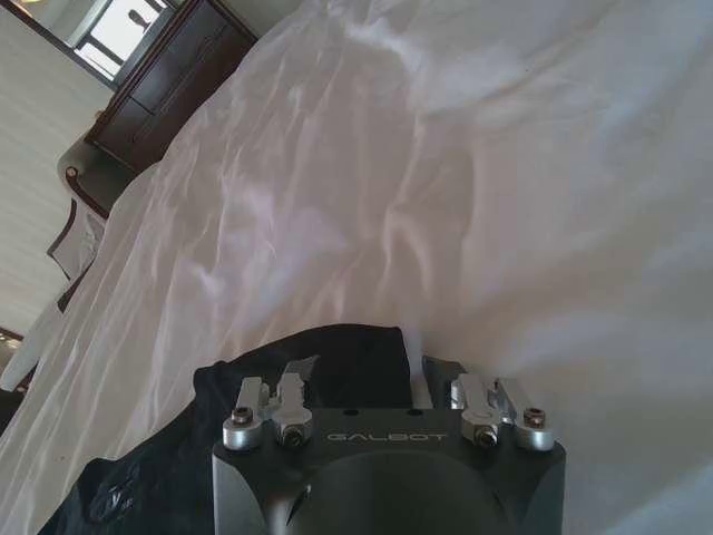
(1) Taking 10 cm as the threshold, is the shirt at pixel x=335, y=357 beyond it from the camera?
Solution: yes
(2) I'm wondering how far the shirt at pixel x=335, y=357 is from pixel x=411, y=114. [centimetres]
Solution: 21.8
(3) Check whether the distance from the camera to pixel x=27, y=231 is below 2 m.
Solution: no
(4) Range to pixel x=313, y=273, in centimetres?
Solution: 33.1
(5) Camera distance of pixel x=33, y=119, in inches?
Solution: 115.4
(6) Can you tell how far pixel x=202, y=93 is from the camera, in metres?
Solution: 2.607
